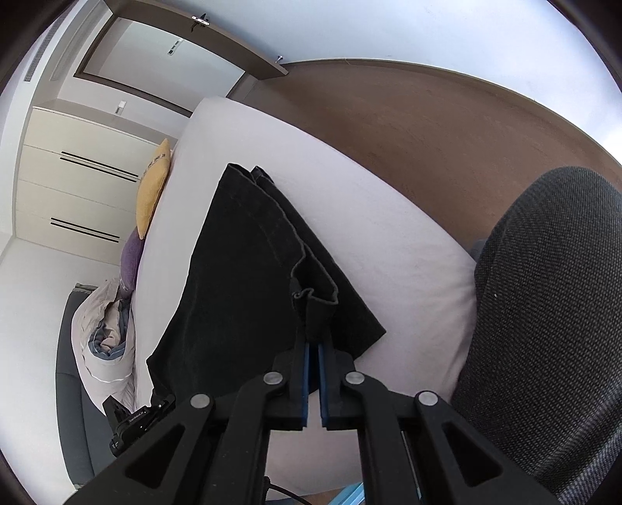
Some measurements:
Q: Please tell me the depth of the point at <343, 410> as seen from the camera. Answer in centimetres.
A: 6.7 centimetres
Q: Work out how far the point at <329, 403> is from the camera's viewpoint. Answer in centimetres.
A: 6.9 centimetres
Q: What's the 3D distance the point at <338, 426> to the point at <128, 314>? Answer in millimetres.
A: 1276 millimetres
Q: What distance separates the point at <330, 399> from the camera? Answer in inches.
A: 2.8 inches
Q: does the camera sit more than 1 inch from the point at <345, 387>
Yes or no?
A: Yes
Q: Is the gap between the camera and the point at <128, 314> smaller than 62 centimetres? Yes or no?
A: No
